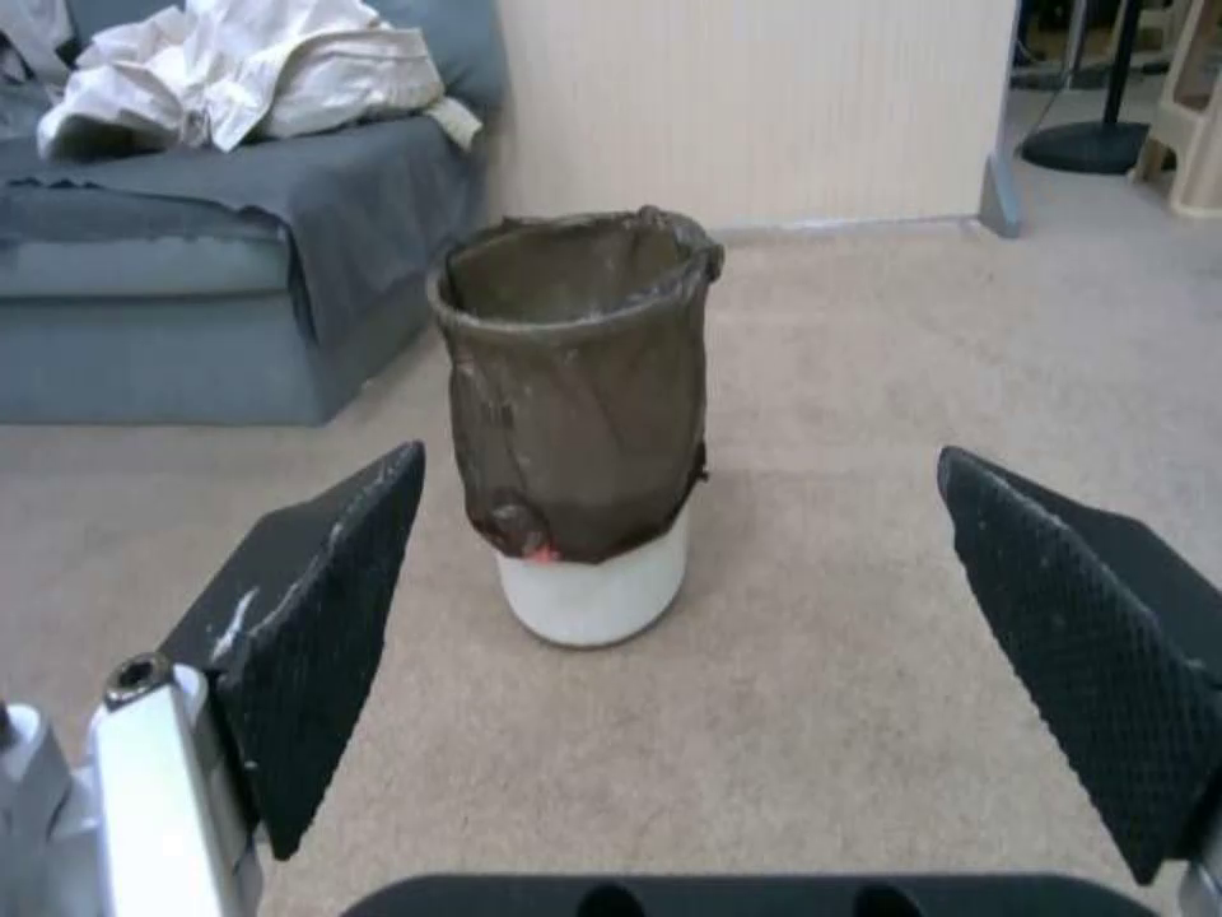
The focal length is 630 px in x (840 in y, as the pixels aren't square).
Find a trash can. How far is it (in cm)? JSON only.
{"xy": [583, 492], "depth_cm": 48.6}
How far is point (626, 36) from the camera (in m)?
1.367
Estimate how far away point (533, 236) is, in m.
0.619
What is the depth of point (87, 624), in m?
0.644
